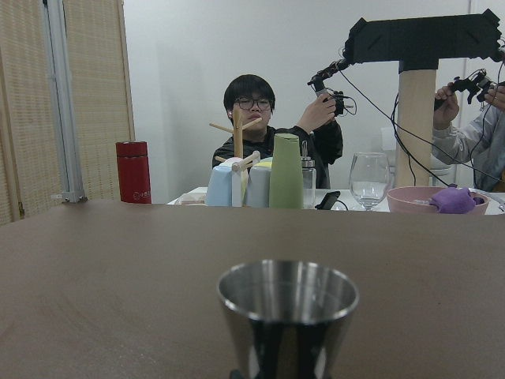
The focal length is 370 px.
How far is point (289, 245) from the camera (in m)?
0.49
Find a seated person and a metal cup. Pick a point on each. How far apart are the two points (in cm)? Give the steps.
Seated person: at (248, 106), depth: about 142.0 cm
Metal cup: at (287, 312), depth: about 14.0 cm
Difference across the image: about 37.5 cm
Depth difference = 142.0 - 14.0 = 128.0 cm
Distance = sqrt(difference across the image^2 + depth difference^2) = sqrt(37.5^2 + 128.0^2) = 133.4 cm
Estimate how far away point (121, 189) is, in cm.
78.0
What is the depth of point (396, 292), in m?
0.36
